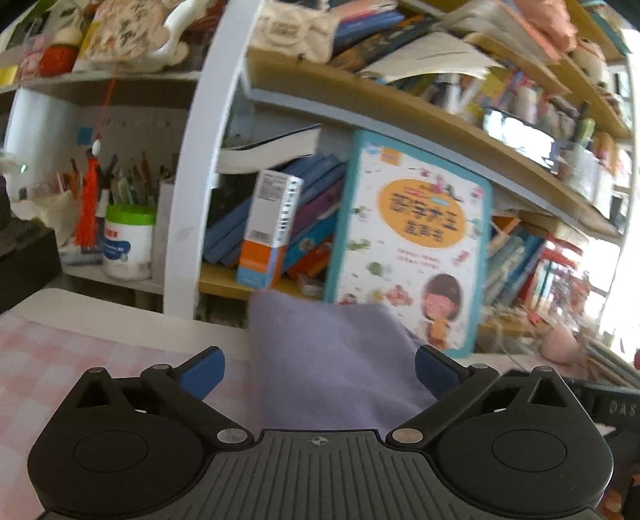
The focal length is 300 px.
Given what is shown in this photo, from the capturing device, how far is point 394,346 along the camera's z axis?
264mm

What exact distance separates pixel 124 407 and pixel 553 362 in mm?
659

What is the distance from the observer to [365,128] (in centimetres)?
43.2

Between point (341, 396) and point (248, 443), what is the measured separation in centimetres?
12.9

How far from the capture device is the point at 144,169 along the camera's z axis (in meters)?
0.456

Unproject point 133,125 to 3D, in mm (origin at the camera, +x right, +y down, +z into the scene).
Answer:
(-408, -328, 494)

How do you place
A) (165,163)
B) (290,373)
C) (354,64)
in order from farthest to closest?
1. (165,163)
2. (354,64)
3. (290,373)

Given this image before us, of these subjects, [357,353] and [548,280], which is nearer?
[357,353]

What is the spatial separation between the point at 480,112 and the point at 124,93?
625mm

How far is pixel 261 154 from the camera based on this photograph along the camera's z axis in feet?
1.106

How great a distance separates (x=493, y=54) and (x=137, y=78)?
61.0 cm

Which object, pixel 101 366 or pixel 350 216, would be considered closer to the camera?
pixel 101 366

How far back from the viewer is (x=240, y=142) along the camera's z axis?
536 millimetres

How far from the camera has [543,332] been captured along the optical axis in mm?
481

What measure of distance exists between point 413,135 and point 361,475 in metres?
0.498

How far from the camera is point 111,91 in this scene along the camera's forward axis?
34.7 cm

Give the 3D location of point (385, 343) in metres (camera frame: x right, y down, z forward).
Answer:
(0.060, 0.063, 0.269)

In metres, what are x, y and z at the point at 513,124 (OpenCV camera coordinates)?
(0.327, -0.257, 0.382)

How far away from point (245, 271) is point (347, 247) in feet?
0.425

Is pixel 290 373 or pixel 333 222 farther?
pixel 333 222

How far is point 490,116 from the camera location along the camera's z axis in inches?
15.26

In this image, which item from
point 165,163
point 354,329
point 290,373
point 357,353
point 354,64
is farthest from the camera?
point 165,163

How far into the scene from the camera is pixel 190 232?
30.9cm
